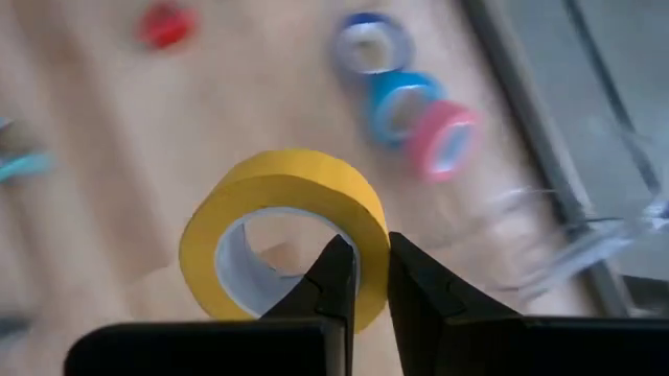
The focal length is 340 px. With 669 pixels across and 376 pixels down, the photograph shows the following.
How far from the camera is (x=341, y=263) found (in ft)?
0.27

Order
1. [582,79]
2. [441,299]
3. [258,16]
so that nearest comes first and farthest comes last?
[441,299] < [258,16] < [582,79]

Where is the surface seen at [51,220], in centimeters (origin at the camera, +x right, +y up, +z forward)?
(-20.2, -2.2, 23.7)

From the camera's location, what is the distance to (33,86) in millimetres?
244

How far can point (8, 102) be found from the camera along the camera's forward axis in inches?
9.43

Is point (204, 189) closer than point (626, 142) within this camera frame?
Yes

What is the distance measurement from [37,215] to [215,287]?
8.62 inches

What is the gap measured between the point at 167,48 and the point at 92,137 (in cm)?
8.9

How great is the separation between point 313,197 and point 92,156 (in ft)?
0.77

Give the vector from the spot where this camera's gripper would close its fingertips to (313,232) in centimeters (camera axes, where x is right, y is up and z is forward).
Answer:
(-3.2, -1.6, 16.7)

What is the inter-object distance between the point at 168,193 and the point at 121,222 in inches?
1.49

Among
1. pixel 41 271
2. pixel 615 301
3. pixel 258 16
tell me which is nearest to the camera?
pixel 41 271

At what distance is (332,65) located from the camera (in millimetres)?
296

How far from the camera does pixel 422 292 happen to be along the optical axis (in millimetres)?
70

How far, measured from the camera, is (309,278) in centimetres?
7.5

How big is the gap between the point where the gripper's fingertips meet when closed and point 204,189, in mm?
192

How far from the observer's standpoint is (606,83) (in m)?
0.36

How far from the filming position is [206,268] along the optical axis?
100 millimetres

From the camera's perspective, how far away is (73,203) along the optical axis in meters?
0.24

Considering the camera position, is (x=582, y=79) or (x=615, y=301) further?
(x=582, y=79)

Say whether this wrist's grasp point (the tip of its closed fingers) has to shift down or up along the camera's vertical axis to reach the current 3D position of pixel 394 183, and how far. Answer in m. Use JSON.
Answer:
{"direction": "up", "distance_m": 0.024}

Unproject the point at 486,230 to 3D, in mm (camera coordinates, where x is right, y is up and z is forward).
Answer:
(133, -37, 308)

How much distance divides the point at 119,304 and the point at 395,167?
23.6 centimetres

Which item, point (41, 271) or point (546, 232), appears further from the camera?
point (546, 232)

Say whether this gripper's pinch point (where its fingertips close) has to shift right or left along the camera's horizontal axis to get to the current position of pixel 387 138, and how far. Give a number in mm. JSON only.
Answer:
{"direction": "right", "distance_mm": 26}

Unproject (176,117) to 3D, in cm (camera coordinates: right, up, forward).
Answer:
(-12.7, 5.6, 26.3)

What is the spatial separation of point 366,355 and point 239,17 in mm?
298
